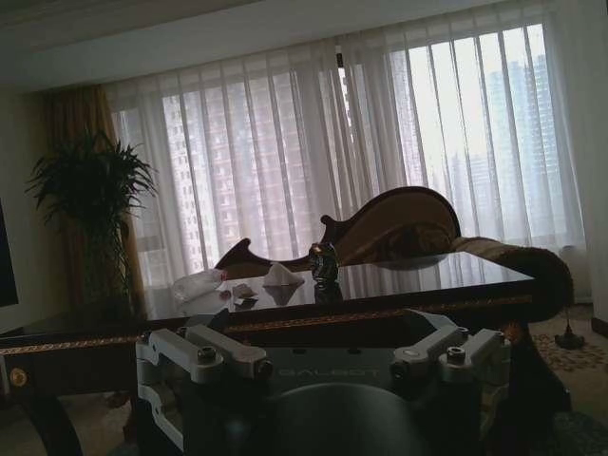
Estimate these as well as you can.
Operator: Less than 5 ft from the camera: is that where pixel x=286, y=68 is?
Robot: No.
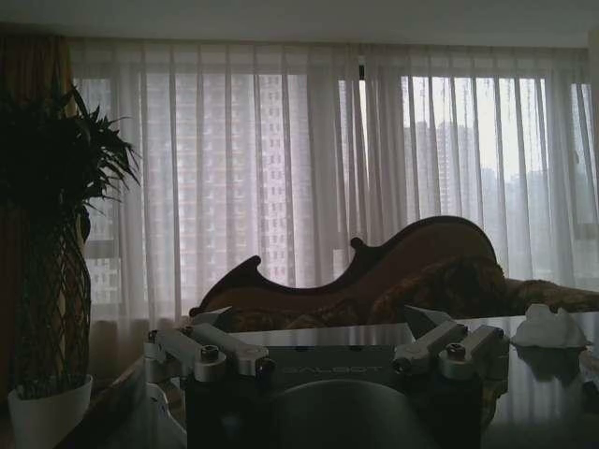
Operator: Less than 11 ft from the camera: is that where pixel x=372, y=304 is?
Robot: Yes.
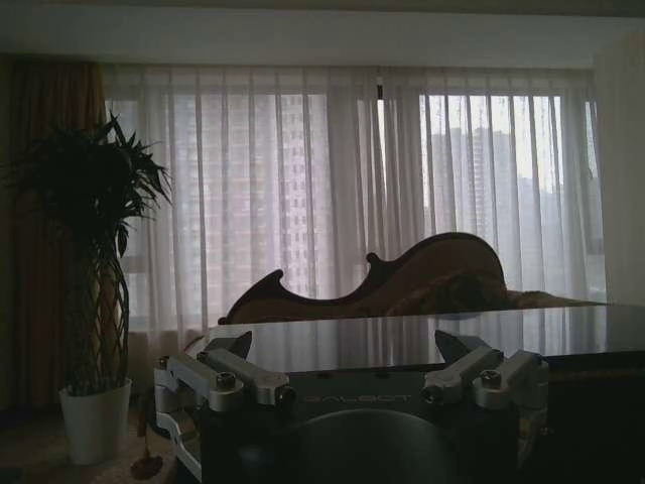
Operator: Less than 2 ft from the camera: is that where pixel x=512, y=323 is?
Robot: No.
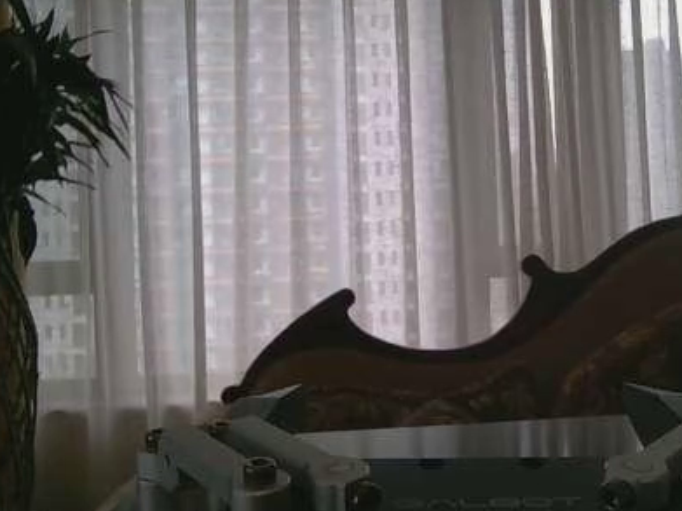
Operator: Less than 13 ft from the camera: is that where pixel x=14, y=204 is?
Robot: Yes.
